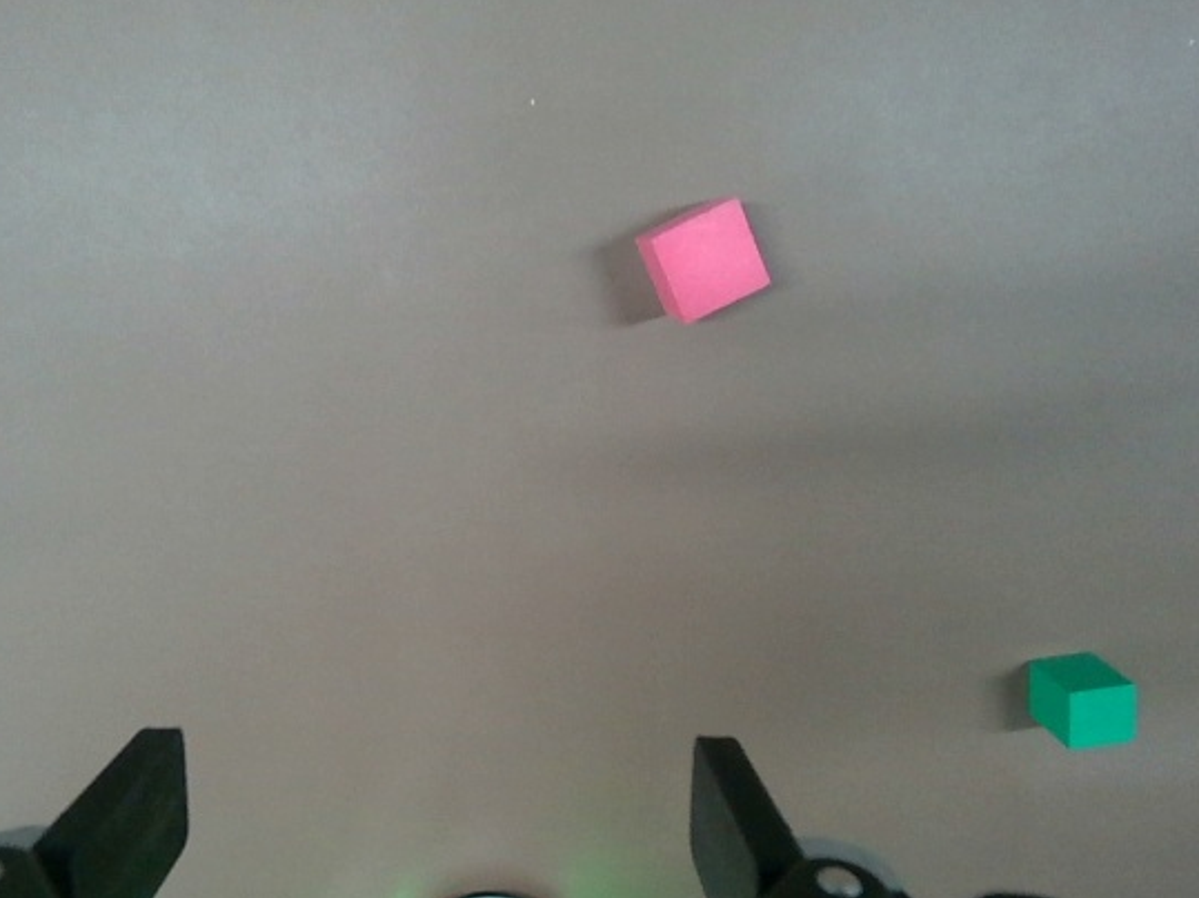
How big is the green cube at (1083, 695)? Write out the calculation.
Real size ≈ 7.0 cm
Edge pixels: (1082, 654), (1086, 747)
Size in the image = √((1086 - 1082)² + (747 - 654)²) = 93 px
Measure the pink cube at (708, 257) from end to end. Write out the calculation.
Real size ≈ 6.6 cm
Edge pixels: (655, 283), (754, 236)
Size in the image = √((754 - 655)² + (283 - 236)²) = 110 px
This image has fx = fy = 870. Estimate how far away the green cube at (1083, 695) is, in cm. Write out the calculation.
Depth = focal length × real size / size in the image = 870 × 7.0 / 93 = 65.5 cm
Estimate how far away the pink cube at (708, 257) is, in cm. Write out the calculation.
Depth = focal length × real size / size in the image = 870 × 6.6 / 110 = 52.2 cm
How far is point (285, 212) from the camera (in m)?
0.59
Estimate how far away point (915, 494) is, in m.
0.64
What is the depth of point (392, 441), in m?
0.63
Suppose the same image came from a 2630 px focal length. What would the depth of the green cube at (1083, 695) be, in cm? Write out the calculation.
Depth = focal length × real size / size in the image = 2630 × 7.0 / 93 = 198.0 cm
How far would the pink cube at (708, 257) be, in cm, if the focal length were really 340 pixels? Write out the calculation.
Depth = focal length × real size / size in the image = 340 × 6.6 / 110 = 20.4 cm
